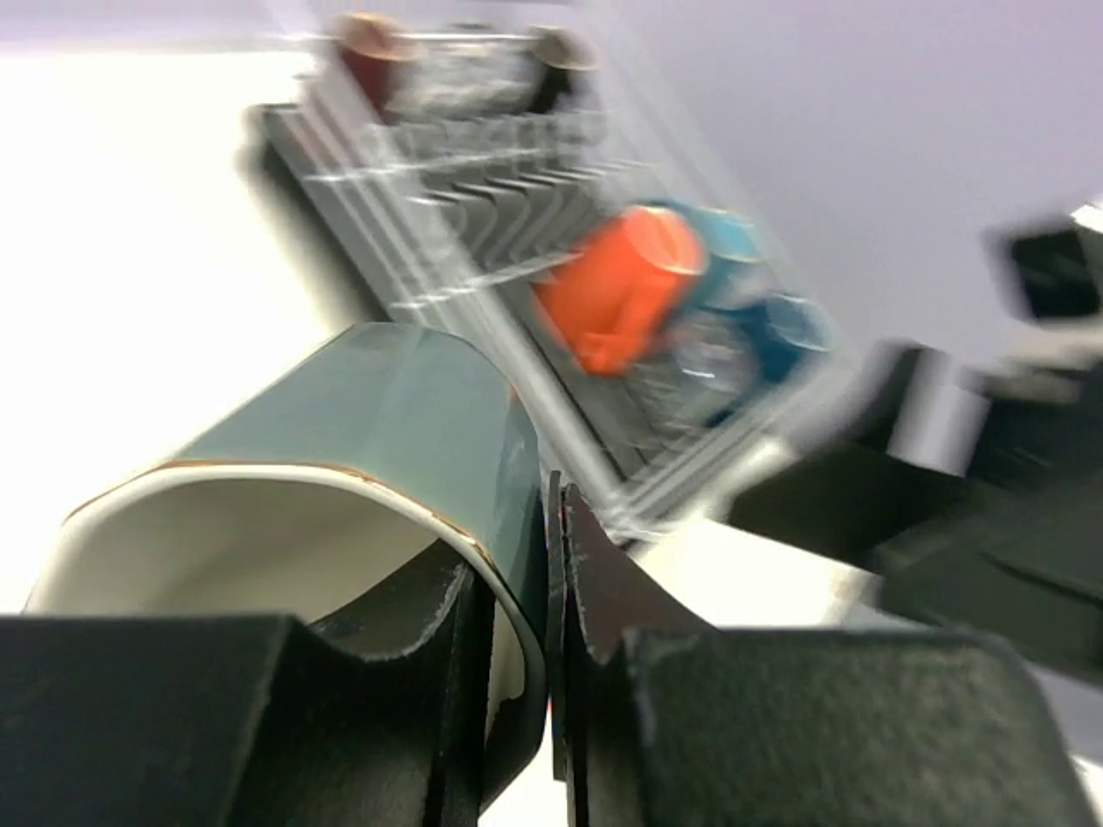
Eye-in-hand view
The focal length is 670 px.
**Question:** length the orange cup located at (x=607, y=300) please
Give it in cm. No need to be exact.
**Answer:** 13 cm

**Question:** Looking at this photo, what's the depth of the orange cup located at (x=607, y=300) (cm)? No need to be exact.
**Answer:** 49 cm

